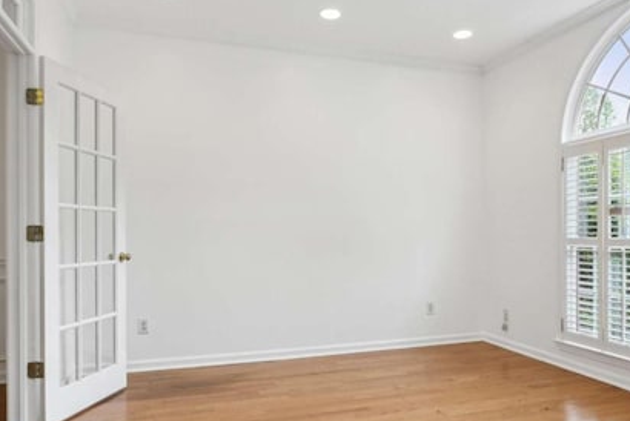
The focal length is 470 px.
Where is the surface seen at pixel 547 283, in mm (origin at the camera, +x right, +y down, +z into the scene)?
(1970, 622, 3846)

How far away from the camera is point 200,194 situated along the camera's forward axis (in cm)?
390

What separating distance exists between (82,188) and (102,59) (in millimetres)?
1239

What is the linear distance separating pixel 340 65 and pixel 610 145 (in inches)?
89.8

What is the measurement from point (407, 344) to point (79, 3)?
3.82 m

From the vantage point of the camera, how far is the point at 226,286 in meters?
3.90

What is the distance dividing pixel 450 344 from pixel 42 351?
3.39 metres

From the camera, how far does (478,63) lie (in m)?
4.64

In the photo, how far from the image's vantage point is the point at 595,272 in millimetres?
3416

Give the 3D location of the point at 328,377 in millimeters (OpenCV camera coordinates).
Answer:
(103, 1278, 3473)

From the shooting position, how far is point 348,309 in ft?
13.7

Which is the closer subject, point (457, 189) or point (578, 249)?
point (578, 249)

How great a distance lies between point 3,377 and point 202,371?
1.44m

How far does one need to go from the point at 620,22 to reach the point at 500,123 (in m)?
1.30

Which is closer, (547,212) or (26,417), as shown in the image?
(26,417)

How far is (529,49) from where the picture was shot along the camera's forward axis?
4.14 m

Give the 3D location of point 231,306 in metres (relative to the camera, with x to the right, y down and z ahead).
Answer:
(-0.70, 0.82, 3.90)

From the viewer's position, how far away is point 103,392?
9.98 feet

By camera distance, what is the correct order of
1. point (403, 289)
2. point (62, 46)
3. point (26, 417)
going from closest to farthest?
point (26, 417) < point (62, 46) < point (403, 289)

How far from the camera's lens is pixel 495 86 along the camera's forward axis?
15.0 ft

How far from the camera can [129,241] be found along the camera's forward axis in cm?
373

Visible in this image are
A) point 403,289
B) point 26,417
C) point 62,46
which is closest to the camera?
point 26,417
